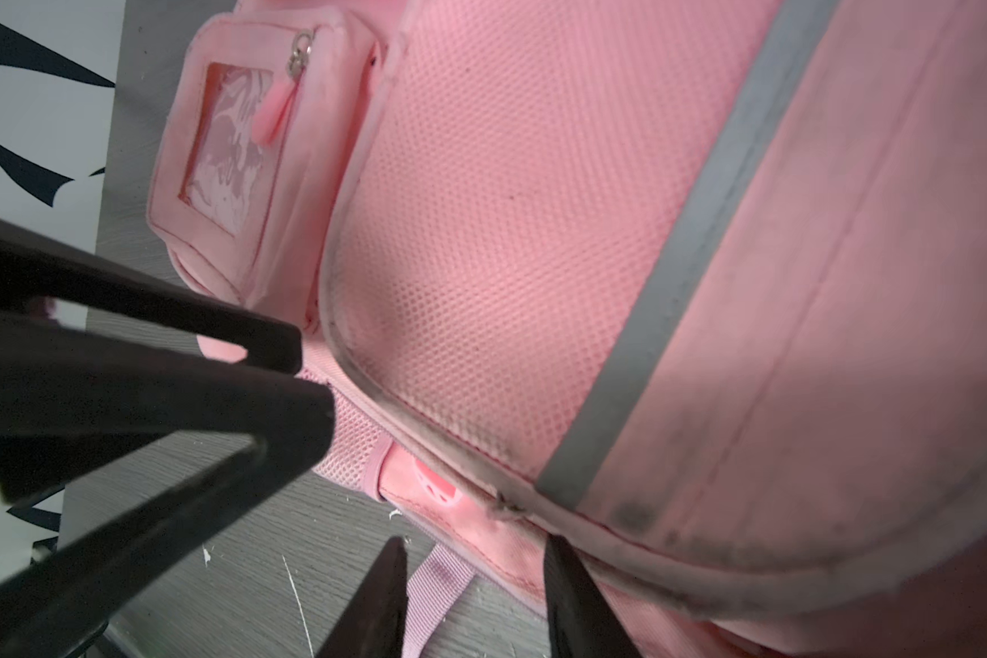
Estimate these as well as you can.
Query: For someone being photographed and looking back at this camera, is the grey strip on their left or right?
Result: left
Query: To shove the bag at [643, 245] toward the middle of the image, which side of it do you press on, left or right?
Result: right
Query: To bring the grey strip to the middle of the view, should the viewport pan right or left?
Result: right
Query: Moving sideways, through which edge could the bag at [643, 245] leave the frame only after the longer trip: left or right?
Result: left
